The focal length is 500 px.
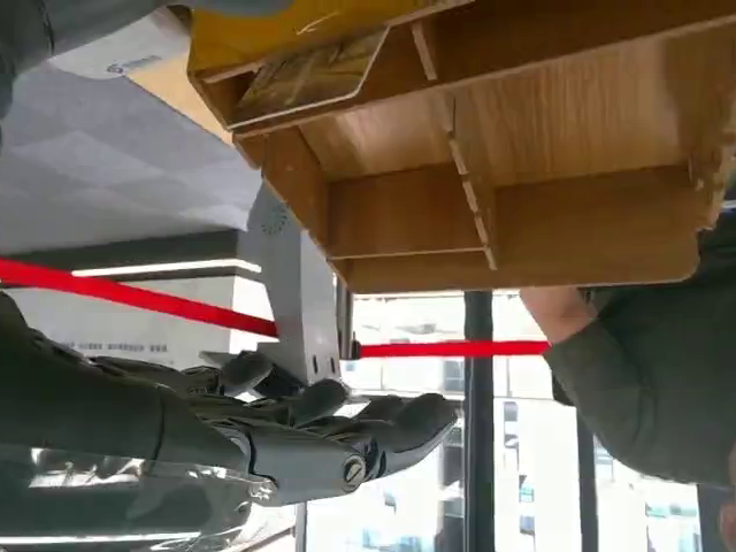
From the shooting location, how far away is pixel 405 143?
0.924 feet

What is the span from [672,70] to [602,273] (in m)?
0.099

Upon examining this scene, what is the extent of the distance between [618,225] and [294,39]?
192 millimetres

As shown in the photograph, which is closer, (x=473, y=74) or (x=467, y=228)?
(x=473, y=74)

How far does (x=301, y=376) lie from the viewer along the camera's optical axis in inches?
50.72

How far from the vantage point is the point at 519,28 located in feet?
0.615

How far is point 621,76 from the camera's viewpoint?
231 mm

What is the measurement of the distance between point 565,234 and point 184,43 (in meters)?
0.228

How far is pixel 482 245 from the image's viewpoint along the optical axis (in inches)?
10.65

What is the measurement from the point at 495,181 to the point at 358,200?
0.081 meters

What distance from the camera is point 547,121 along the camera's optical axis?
259mm

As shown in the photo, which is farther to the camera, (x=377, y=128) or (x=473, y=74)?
(x=377, y=128)

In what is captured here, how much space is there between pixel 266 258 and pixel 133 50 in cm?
115.4

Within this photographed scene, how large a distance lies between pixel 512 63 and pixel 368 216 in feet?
0.442

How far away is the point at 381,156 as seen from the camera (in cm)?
29.4

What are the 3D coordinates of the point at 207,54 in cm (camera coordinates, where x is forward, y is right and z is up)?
(20.4, -6.8, 9.4)

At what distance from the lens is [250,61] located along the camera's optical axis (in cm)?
19.6

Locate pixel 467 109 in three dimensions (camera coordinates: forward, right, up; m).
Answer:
(0.243, 0.047, 0.079)

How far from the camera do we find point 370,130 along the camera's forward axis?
0.277 m

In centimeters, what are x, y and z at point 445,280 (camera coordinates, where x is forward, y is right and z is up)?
(30.5, 4.6, -0.2)
